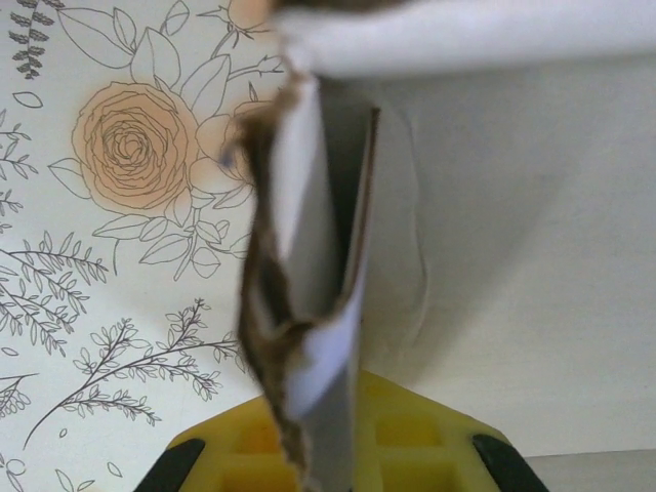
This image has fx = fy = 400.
The range from the camera to pixel <432, 118> is 0.113m.
The direct distance between pixel <179, 376> and pixel <239, 401> works out to 0.022m.
A straight line from pixel <120, 198> to pixel <535, 258> would be 0.129m long.
As far as I can tell, pixel <535, 258> is 0.117m from the camera.
The range from the camera to pixel <239, 401> is 0.134m.
